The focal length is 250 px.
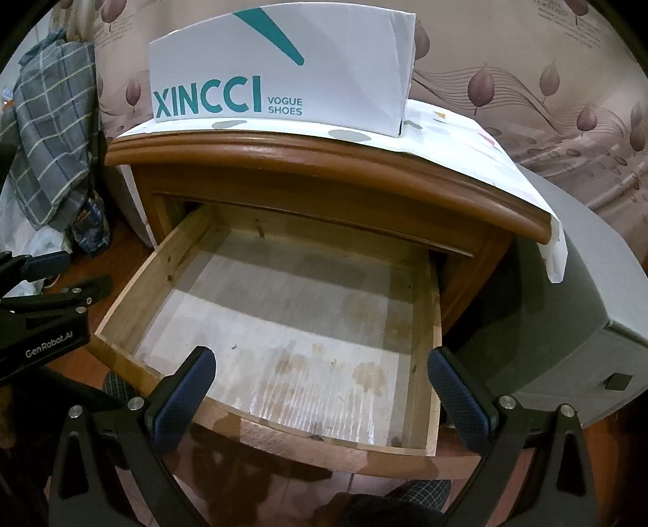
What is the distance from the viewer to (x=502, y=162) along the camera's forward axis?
0.20 m

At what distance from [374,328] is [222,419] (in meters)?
0.23

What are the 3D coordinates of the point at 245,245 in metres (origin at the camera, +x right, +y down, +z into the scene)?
(-0.127, -0.030, 0.397)

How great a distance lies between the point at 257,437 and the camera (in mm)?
110

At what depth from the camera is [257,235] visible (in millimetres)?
410

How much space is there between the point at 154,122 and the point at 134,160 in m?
0.08

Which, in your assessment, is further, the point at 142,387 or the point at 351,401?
the point at 351,401

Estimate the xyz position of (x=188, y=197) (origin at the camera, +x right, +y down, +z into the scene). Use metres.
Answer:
(-0.156, -0.077, 0.257)

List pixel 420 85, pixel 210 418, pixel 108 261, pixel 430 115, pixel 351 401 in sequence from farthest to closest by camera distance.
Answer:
1. pixel 108 261
2. pixel 420 85
3. pixel 430 115
4. pixel 351 401
5. pixel 210 418

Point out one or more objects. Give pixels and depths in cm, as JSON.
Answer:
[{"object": "nightstand", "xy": [323, 160], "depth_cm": 16.3}, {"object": "stained liner", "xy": [282, 332], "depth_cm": 29.7}, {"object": "shoe box", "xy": [282, 69], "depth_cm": 16.3}]

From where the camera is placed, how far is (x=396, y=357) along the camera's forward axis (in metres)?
0.28

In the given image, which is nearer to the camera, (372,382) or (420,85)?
(372,382)

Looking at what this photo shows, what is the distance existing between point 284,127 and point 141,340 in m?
0.30

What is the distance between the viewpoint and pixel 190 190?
0.811 ft

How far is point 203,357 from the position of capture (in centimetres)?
9.0

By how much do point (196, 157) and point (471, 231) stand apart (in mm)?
245

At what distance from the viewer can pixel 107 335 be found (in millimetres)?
202

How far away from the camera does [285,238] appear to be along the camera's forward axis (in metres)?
0.41
